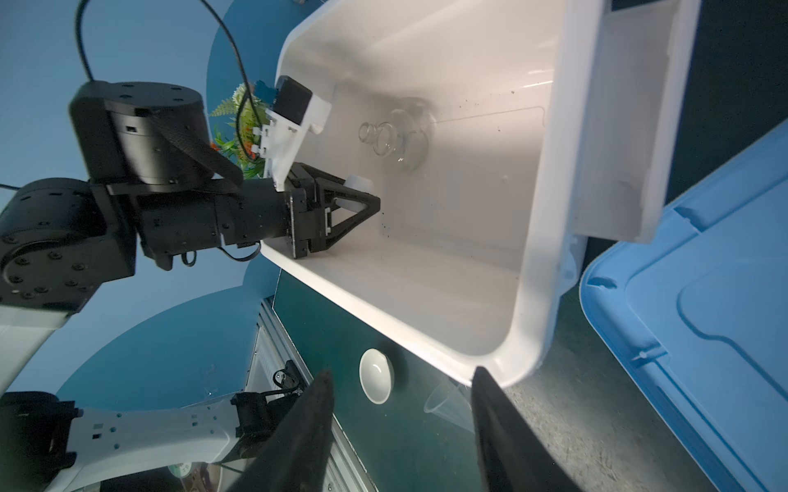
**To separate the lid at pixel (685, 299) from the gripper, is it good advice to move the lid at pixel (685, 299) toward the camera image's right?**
yes

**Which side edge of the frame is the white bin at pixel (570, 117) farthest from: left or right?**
left

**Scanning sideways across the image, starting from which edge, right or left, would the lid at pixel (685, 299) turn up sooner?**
right

